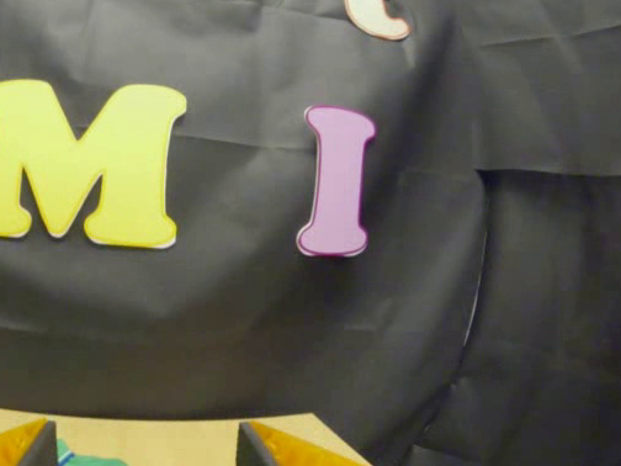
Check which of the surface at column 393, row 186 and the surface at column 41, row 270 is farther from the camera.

The surface at column 393, row 186

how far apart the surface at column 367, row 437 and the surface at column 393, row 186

24.4 inches

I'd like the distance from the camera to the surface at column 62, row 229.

20.7 inches

